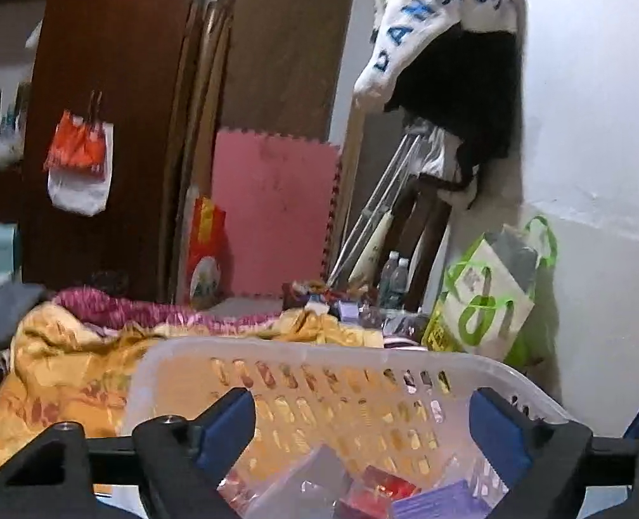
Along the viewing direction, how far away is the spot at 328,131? About 9.2 feet.
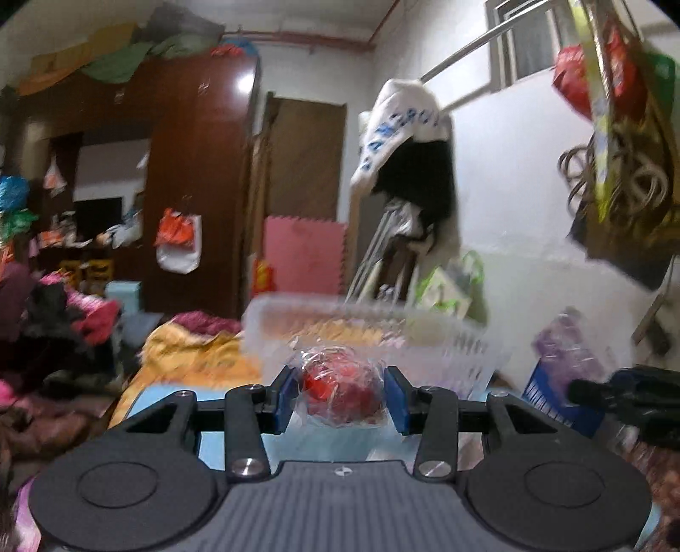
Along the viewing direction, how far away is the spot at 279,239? About 8.9 feet.
